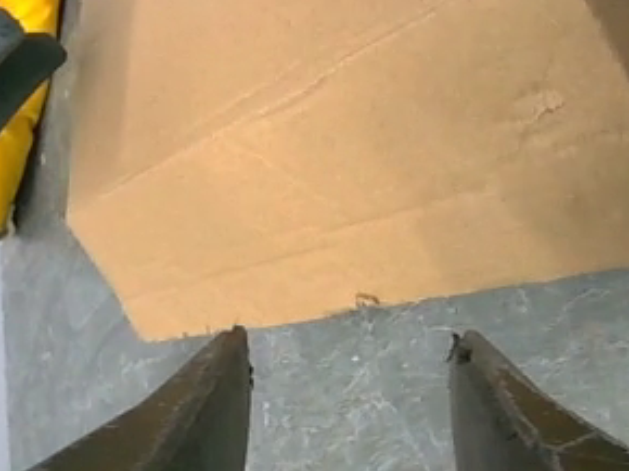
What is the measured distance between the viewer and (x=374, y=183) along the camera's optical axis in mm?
193

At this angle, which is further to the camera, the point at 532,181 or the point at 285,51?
the point at 285,51

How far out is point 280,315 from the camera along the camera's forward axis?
0.841 ft

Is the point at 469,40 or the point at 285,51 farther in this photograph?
the point at 285,51

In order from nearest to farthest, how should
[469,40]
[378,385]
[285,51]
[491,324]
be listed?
[469,40] → [285,51] → [491,324] → [378,385]

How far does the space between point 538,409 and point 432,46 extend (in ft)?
0.261

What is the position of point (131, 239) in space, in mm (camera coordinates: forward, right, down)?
(304, -65, 2)

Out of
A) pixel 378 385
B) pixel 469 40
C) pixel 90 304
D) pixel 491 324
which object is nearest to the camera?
pixel 469 40

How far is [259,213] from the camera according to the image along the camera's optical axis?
235 millimetres

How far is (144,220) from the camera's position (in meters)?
0.288

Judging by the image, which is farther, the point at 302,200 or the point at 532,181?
the point at 302,200

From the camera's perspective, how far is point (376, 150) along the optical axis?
0.187 meters

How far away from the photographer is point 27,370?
690 mm

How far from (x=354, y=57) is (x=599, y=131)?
0.059 metres

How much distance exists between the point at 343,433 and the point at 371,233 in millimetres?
136

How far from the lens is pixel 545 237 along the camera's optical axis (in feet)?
0.541

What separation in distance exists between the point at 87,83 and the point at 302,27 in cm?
16.0

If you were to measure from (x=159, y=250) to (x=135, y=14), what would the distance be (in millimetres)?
82

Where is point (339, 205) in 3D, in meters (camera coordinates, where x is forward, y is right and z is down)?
(0.207, 0.006, -0.007)

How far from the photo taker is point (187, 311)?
0.300m

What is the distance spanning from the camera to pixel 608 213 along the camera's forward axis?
0.151 meters

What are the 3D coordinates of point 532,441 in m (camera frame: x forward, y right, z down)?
(0.093, 0.024, 0.023)

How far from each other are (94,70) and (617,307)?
21.5 cm
